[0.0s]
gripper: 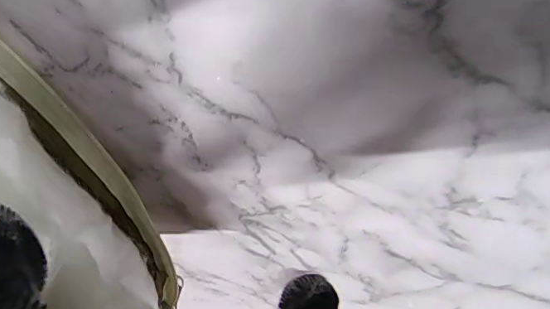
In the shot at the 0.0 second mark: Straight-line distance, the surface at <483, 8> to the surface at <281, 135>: 7.4 cm.
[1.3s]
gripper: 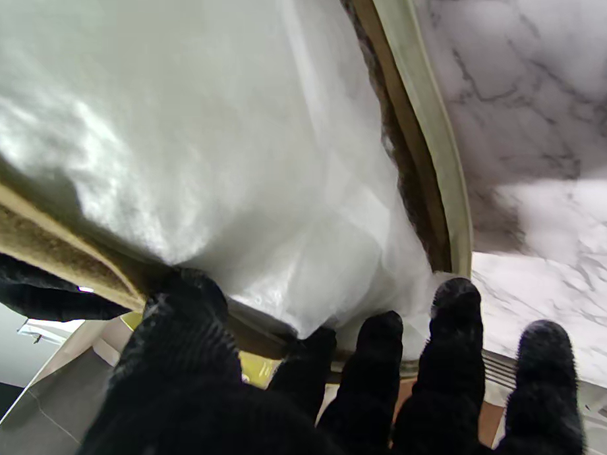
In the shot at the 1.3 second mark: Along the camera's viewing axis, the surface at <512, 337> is 36.5 cm out.
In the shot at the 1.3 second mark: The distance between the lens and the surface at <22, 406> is 92.6 cm.
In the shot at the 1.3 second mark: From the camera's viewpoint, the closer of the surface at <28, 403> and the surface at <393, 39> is the surface at <393, 39>.
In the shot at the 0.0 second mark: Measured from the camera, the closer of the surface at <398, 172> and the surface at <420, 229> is the surface at <398, 172>.
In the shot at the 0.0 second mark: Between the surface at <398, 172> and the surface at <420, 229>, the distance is 4.9 cm.
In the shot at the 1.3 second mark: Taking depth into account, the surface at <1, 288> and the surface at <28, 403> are 81.4 cm apart.
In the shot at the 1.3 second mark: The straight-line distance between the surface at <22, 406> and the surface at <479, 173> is 117.2 cm.
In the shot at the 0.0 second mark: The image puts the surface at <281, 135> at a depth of 18.4 cm.
